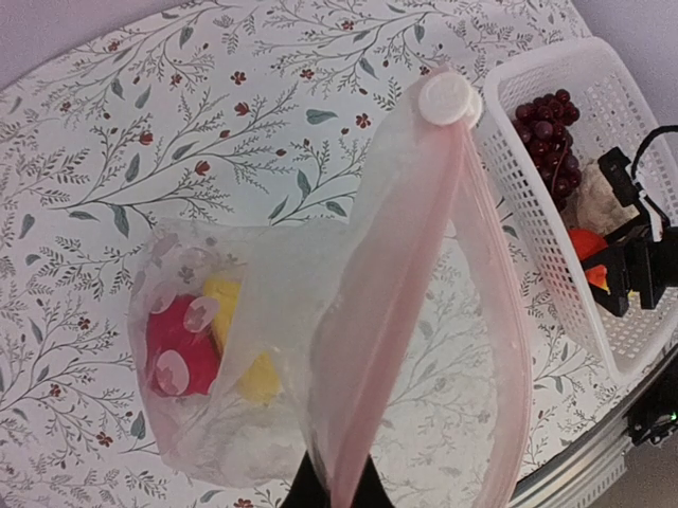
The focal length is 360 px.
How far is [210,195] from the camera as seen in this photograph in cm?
33.4

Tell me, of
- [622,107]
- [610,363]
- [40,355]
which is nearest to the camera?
[610,363]

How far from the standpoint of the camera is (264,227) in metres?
0.339

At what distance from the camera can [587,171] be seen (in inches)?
14.15

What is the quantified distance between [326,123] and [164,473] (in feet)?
1.333

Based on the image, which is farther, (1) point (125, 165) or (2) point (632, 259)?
(1) point (125, 165)

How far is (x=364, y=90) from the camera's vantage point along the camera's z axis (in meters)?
0.368

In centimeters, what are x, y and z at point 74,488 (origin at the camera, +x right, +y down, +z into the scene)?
(-30.2, 27.6, 27.7)

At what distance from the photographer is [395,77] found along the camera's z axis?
37.5 cm

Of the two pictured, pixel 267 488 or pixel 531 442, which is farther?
pixel 531 442

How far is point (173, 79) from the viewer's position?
1.112ft

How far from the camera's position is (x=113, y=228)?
1.041 feet

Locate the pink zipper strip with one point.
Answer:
(408,286)

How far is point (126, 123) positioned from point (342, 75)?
0.793 feet

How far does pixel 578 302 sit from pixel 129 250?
44.6 centimetres

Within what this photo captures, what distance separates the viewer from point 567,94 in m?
0.364

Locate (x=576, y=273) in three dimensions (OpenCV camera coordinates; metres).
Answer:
(0.210, 0.021, 0.267)

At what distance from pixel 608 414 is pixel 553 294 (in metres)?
0.237

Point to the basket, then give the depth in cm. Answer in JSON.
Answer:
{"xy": [509, 169], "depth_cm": 30.5}
